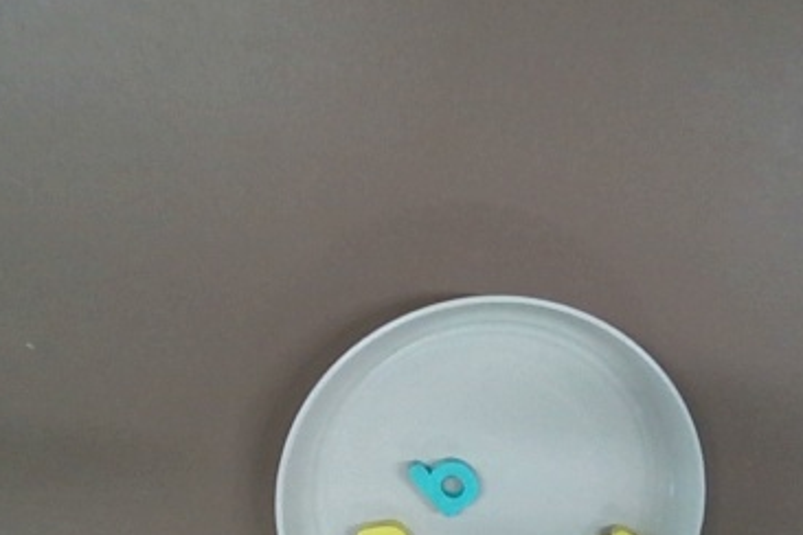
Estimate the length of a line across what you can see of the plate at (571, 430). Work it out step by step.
Real size ≈ 19.7 cm
Edge pixels: (277, 497), (703, 497)
Size in the image = 703 - 277 = 426 px
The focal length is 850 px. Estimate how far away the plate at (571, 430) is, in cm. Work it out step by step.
Depth = focal length · real size / size in the image = 850 · 19.7 / 426 = 39.3 cm
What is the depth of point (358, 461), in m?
0.399
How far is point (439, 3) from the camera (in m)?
0.361
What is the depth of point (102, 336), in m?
0.383
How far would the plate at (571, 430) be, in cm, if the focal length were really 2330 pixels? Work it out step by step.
Depth = focal length · real size / size in the image = 2330 · 19.7 / 426 = 107.7 cm
